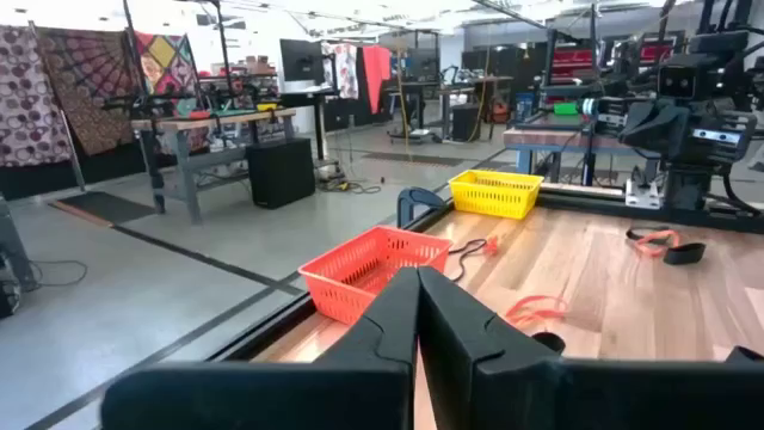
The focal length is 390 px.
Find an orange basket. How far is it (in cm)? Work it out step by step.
Pixel: (351, 272)
Endpoints: (314, 301), (431, 236)
Size in the image = sqrt((431 - 314)^2 + (301 - 236)^2) = 134 px
Real size: about 16.0 cm
Distance from the camera = focal length * real size / size in the image = 390 * 16.0 / 134 = 46.6 cm
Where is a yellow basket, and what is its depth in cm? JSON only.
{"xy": [492, 192], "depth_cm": 68.3}
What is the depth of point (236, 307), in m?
2.018
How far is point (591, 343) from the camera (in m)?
0.363
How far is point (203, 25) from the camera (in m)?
4.099
